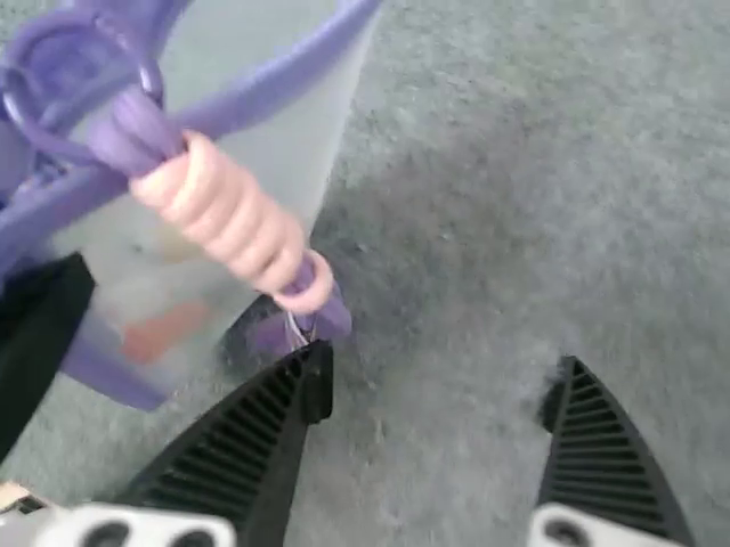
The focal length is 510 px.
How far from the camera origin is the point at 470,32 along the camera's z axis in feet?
1.120

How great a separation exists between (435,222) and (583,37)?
15.8 centimetres

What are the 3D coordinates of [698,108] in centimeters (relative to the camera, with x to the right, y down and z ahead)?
(19.8, -10.2, 31.6)

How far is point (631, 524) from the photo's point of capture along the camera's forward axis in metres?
0.073

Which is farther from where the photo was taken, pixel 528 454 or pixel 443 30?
pixel 443 30

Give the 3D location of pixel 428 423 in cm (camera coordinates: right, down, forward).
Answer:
(2.9, 8.3, 28.6)

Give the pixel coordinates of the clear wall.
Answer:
[172, 309]

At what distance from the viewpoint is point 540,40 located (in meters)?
0.336

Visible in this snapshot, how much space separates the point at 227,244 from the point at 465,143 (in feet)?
0.831

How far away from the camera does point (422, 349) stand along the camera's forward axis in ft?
0.972

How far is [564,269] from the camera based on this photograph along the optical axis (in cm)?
30.0

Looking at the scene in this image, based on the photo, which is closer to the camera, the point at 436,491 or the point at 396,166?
the point at 436,491

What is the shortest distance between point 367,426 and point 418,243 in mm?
111

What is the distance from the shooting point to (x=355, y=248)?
31.4 cm

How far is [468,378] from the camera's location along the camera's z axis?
29.0cm

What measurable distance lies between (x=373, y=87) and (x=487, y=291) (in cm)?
15.3

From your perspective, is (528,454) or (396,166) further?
(396,166)

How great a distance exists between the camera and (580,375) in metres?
0.110
